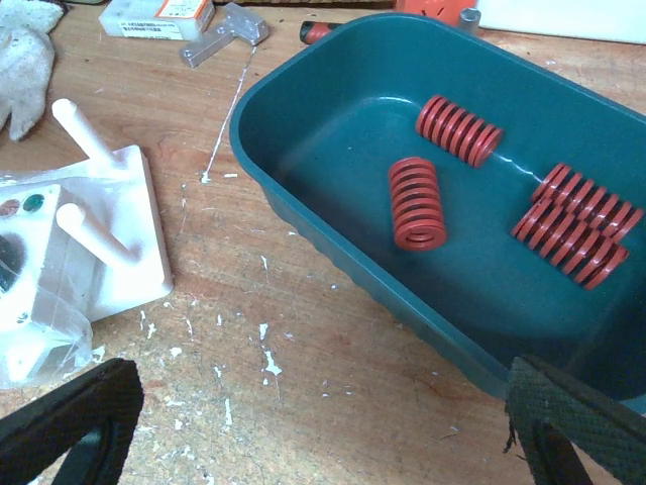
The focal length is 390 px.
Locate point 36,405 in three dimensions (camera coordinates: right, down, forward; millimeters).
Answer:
(-50, 29, 69)

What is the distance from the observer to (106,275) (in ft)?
0.770

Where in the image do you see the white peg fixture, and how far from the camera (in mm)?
(122,254), 222 mm

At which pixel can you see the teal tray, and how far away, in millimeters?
(304,121), 275 millimeters

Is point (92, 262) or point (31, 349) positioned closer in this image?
point (31, 349)

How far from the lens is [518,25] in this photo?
0.331 meters

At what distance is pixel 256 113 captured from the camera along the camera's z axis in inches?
9.28

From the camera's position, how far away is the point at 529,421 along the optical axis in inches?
3.35

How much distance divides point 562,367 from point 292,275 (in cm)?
15.7

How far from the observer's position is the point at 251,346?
8.81 inches

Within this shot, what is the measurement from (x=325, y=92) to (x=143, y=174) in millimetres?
139

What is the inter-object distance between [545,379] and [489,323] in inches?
5.86

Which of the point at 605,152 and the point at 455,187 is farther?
the point at 455,187

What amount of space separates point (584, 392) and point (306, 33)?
0.344 m

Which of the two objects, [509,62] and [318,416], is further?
[509,62]

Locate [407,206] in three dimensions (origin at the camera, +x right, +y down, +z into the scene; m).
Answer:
(0.051, -0.020, 0.227)

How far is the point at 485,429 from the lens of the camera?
7.68 inches

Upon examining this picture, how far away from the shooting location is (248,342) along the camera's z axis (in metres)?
0.225

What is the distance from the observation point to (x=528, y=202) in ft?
0.828
